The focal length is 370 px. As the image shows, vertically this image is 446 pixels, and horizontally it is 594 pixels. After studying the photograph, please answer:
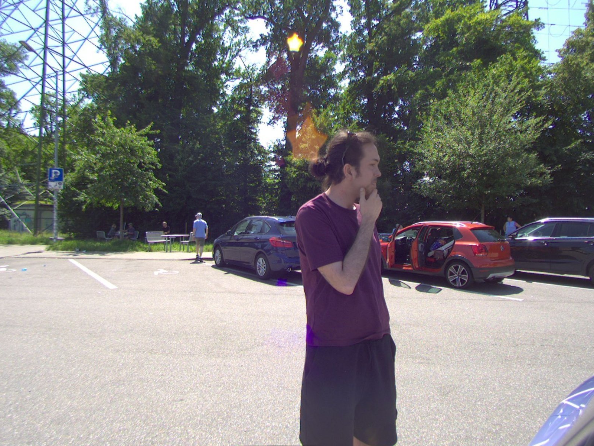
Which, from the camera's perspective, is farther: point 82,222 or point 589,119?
point 82,222

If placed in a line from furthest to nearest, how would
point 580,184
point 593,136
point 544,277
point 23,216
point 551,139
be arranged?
point 23,216
point 551,139
point 593,136
point 580,184
point 544,277

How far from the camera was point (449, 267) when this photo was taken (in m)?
8.75

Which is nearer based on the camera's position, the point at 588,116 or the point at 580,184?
the point at 580,184

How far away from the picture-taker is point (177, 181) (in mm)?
26329

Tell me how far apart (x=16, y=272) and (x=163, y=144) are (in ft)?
57.5

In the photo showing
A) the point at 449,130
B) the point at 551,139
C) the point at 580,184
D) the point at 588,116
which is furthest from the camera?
the point at 588,116

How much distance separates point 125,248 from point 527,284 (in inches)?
588

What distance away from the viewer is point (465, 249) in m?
8.43

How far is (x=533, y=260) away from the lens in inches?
388

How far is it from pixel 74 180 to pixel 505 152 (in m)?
29.6

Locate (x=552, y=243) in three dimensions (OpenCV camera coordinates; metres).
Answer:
(6.39, 0.48, 9.58)

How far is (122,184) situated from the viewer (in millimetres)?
17423

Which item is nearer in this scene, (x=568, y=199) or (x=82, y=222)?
(x=568, y=199)

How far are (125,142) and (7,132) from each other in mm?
45475

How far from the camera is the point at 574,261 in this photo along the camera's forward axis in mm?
9262

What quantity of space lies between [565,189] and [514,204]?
5058 millimetres

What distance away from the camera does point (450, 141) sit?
17121mm

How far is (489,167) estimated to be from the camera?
16453mm

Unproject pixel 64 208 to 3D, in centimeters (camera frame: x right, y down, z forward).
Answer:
(-1951, -119, 2992)

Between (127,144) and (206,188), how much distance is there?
9.24m

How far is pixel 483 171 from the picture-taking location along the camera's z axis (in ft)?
57.8

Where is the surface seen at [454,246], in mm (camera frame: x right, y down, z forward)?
(3648, 515, 8781)
